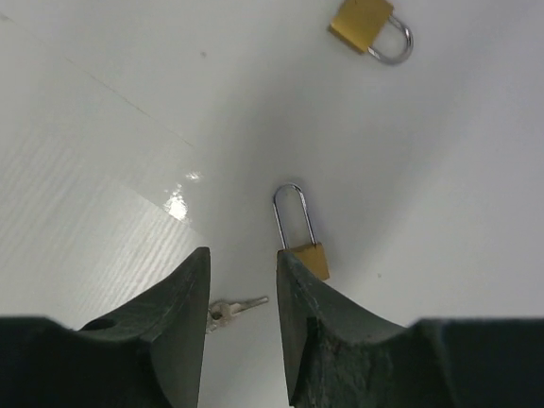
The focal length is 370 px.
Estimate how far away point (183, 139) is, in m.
0.253
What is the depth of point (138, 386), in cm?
5.8
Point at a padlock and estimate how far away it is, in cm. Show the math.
Pixel: (365, 12)
Opposite edges: (343, 3), (410, 54)
Size in the image = √((410 - 343)² + (54 - 3)²) = 84 px
Real size ≈ 5.9 cm
Depth = focal length × real size / size in the image = 370 × 5.9 / 84 = 26.0 cm
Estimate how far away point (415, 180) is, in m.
0.270
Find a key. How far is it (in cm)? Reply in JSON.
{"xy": [221, 311], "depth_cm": 26.8}
